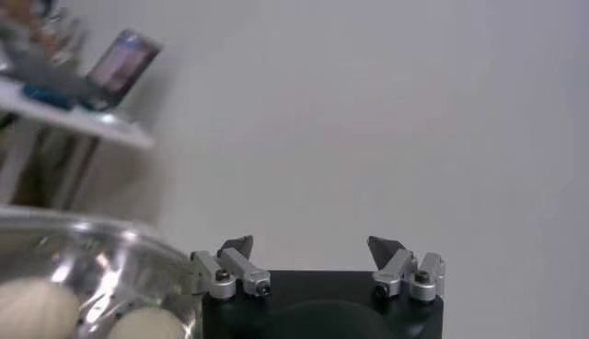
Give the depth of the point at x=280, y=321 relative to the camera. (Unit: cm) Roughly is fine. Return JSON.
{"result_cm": 13}

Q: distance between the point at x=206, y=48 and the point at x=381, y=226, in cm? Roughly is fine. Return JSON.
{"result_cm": 79}

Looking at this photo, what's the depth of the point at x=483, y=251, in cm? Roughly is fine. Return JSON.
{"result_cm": 35}

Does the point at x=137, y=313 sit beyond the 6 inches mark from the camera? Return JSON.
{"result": true}

